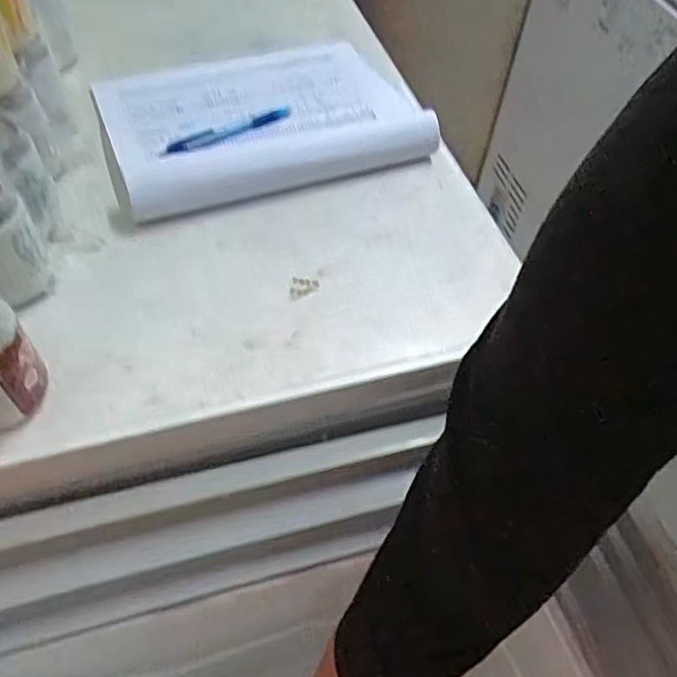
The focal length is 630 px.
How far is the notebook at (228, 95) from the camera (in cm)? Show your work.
Edges: (112, 183), (434, 111)
True size ≈ 33.1 cm
Apparent size = √((434 − 112)² + (183 − 111)²) = 330 px
Distance = focal length × true size / apparent size = 630 × 33.1 / 330 = 63.2 cm
